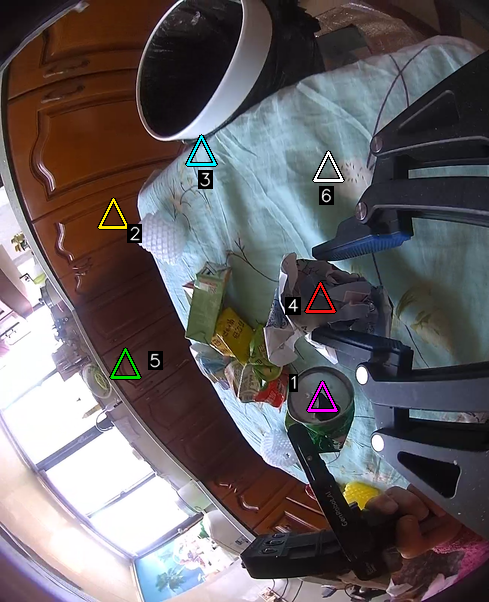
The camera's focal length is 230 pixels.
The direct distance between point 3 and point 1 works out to 10.0 in.
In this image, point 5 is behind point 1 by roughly 43.3 in.
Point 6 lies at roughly 5.3 in from the camera.
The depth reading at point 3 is 7.9 in.
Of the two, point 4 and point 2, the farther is point 2.
